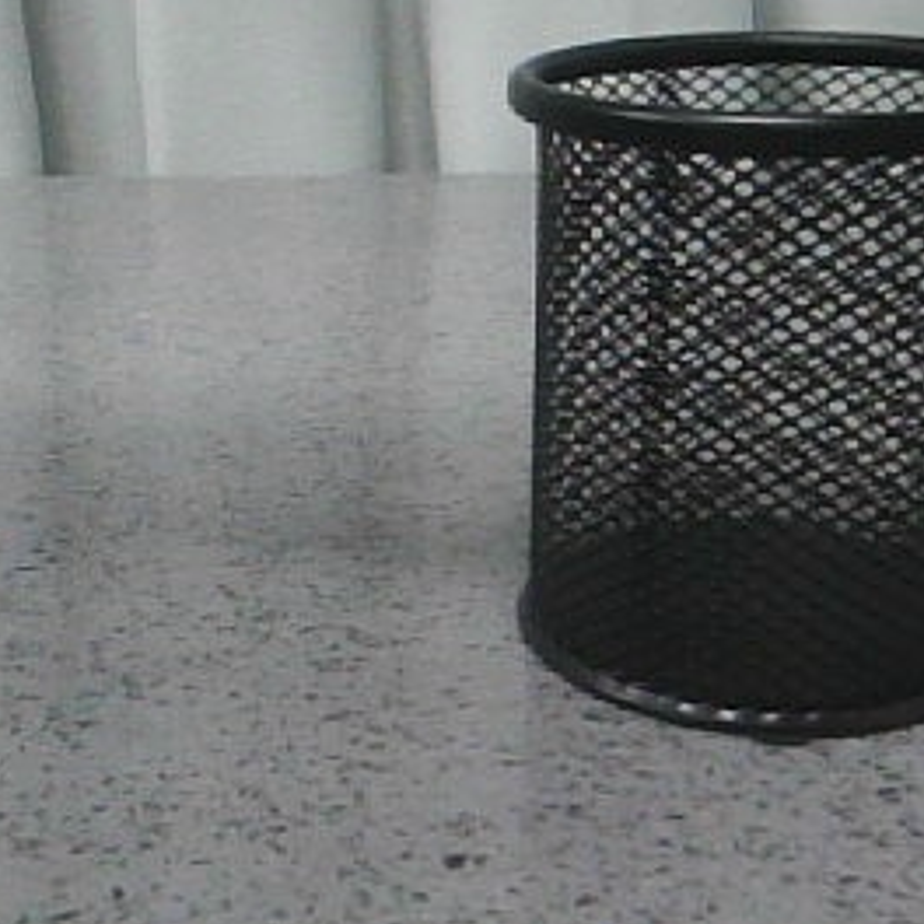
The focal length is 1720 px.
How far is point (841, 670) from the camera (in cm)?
26.7
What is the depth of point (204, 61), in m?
0.656
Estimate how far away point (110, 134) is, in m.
0.708
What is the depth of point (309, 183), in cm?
67.5
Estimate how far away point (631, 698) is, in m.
0.276
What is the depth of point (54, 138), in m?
0.711
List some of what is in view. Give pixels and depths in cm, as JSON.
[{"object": "black mesh pen cup", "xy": [792, 281], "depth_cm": 24.3}]
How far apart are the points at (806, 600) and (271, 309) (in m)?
0.461
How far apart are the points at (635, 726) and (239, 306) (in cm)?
44.9
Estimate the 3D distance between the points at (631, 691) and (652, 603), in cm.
1.5
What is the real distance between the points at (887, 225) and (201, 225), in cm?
47.1
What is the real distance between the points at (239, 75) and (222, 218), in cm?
5.5
